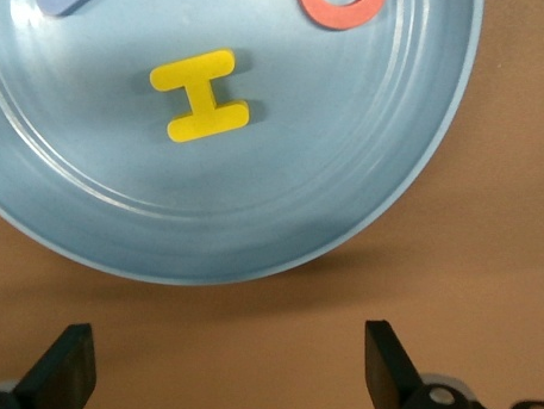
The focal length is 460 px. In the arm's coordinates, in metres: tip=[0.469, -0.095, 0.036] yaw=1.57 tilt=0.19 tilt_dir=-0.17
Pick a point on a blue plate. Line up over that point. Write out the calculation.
Blue plate: at (42, 110)
Where the gripper would land: (238, 265)
Error right in the picture ~ -0.075 m
Error up in the picture ~ 0.072 m
Picture right, in the arm's axes = (cos(yaw), sin(yaw)) = (cos(1.57), sin(1.57)) = (0.001, 1.000)
Picture up, in the arm's axes = (-sin(yaw), cos(yaw)) = (-1.000, 0.001)
Move = error right * picture right + error up * picture up = -0.075 * (0.001, 1.000) + 0.072 * (-1.000, 0.001) = (-0.072, -0.075) m
Goal = tip + move = (0.469, -0.095) + (-0.072, -0.075) = (0.397, -0.170) m
Length of the move = sqrt((-0.072)**2 + (-0.075)**2) = 0.104 m
Lined up already (within 0.02 m)? 0.104 >= 0.02, so no
